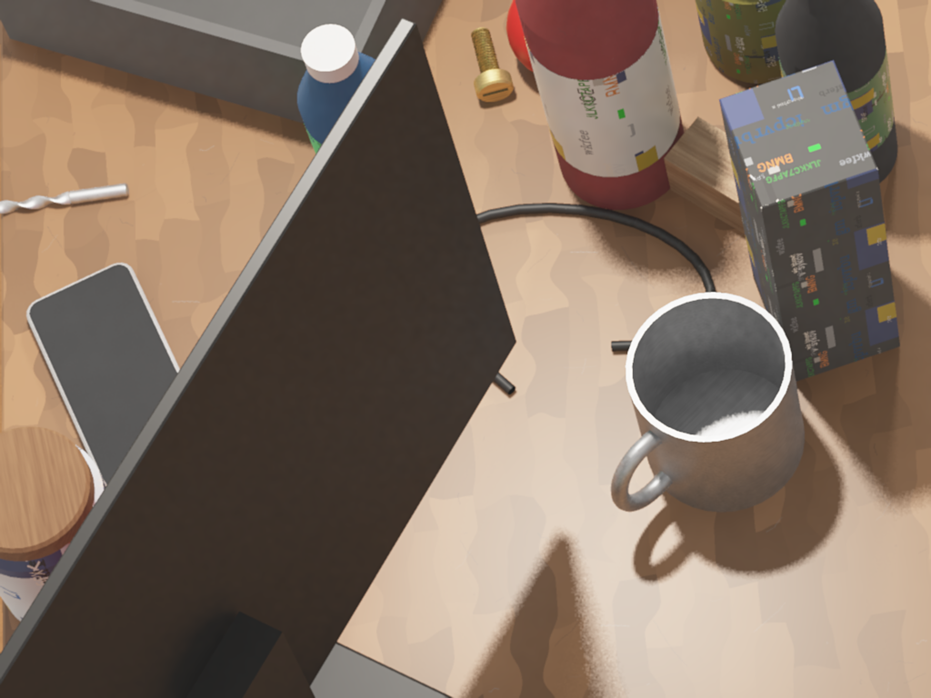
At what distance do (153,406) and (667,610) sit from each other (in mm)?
329

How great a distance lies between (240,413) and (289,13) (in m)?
0.619

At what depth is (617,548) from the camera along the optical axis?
224.0 centimetres

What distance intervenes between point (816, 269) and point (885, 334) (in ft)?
0.347

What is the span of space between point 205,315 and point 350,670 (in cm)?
25.2

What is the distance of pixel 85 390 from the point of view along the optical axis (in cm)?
232.9

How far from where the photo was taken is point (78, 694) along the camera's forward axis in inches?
71.66

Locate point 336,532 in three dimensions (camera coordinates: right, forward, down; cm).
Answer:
(-6.5, 202.7, 9.3)

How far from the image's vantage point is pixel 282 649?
194.9 centimetres

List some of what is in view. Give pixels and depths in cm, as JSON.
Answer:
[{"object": "phone", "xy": [105, 359], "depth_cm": 233.6}]

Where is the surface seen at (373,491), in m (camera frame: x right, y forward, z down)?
(-0.047, 2.050, 0.073)

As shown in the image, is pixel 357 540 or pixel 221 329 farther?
pixel 357 540

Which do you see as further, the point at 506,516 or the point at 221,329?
the point at 506,516

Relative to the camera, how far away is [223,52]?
2.353m

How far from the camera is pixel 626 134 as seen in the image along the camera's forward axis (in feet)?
7.422

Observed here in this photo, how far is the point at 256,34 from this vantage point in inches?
95.55

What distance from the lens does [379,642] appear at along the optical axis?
223.7 centimetres

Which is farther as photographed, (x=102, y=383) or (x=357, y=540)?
(x=102, y=383)
